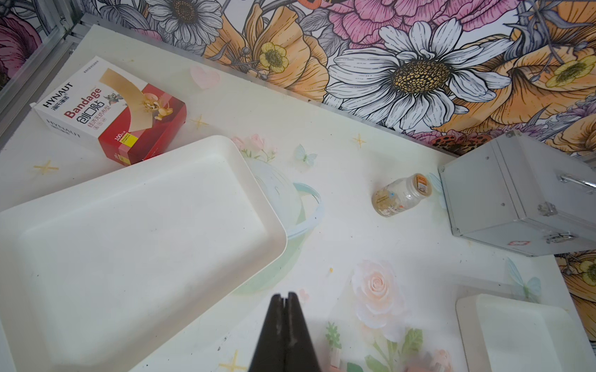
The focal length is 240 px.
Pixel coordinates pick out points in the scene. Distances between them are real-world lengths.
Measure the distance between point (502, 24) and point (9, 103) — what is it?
0.75 m

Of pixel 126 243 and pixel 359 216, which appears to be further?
pixel 359 216

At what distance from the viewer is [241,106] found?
43.1 cm

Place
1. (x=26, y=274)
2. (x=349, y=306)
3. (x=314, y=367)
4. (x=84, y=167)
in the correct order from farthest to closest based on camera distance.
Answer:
(x=349, y=306) → (x=84, y=167) → (x=26, y=274) → (x=314, y=367)

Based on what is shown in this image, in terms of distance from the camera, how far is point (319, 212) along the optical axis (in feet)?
1.36

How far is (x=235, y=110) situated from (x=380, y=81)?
0.30 meters

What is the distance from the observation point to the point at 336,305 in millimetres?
366

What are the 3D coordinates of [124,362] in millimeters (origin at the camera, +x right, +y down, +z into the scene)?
(-176, 167, 239)

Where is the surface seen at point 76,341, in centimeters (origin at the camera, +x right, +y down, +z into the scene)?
(-22.4, 14.8, 23.6)

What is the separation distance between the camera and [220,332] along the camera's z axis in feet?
0.96

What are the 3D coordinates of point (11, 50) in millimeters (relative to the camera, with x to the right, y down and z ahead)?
(-430, -191, 325)

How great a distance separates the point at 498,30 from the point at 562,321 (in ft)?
1.81

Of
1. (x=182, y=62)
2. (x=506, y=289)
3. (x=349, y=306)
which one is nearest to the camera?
(x=349, y=306)

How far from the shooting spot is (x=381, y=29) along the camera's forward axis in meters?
0.40

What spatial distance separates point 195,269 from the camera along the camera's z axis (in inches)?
11.88

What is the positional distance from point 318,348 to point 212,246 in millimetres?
194

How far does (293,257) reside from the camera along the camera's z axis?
1.198 ft

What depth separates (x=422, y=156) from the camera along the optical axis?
23.31 inches

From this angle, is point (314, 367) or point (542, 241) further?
point (542, 241)

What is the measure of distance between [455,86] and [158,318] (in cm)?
62.3

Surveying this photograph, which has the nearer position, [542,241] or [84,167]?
[84,167]

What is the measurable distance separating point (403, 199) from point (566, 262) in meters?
0.65

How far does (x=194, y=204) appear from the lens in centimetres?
33.0
